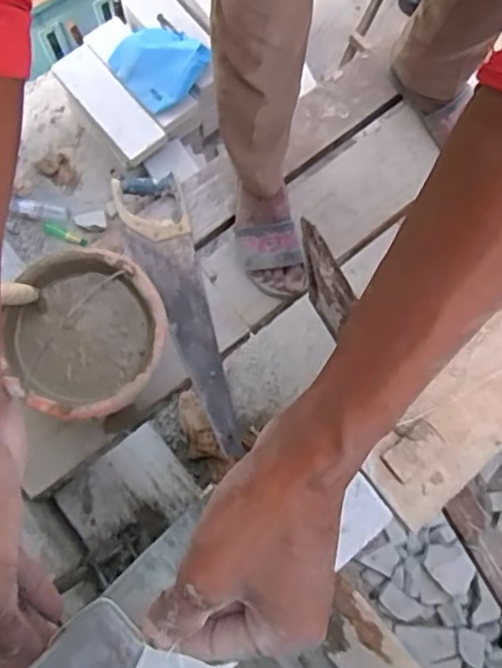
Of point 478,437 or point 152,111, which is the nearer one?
point 478,437

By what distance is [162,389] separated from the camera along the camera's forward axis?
3.581ft

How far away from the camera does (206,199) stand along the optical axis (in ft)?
3.804

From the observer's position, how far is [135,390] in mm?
937

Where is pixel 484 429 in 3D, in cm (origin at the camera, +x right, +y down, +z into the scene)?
(20.4, 8.1, 55.4)

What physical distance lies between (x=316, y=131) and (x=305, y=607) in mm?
1012

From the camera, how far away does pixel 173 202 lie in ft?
3.743

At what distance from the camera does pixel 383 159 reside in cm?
115.5

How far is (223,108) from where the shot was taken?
0.841 meters

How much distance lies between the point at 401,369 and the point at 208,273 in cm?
87.7

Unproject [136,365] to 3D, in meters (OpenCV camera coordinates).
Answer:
(-0.175, 0.044, 0.963)

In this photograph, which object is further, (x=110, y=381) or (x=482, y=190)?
(x=110, y=381)

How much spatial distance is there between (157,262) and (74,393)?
0.297 metres

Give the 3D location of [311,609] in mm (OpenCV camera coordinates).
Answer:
(29, 132, 318)

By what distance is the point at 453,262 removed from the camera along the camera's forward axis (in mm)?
263

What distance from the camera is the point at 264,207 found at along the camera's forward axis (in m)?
1.065

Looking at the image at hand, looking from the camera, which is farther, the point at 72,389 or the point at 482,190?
the point at 72,389

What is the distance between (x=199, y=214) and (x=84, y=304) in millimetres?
298

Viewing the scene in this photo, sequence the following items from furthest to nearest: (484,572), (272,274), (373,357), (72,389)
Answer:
(484,572) → (272,274) → (72,389) → (373,357)

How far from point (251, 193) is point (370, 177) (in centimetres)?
24.2

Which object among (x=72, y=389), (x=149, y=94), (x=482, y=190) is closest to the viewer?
(x=482, y=190)

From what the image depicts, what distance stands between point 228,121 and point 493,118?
669 millimetres

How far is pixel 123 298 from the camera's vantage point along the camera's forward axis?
0.997 meters
